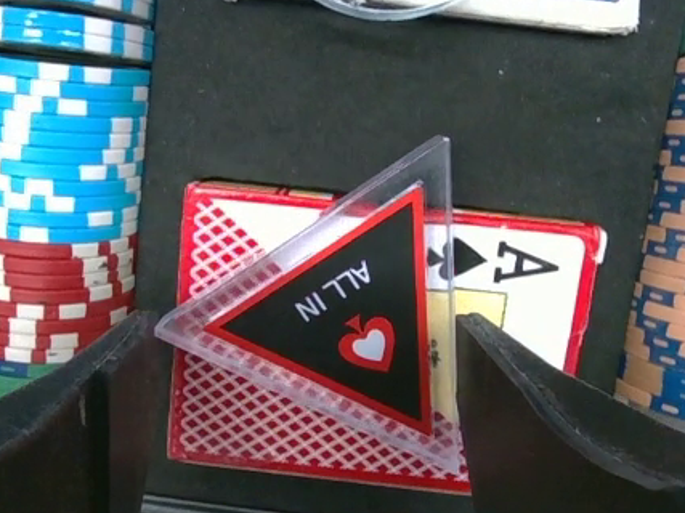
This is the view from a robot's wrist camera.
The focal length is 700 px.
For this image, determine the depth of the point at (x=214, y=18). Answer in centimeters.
15.0 cm
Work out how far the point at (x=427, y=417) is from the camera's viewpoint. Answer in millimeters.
148 mm
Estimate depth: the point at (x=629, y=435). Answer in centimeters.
8.3 cm
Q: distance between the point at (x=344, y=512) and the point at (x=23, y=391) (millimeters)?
96 mm
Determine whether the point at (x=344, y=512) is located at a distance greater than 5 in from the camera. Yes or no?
yes
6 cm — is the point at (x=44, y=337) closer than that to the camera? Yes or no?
no
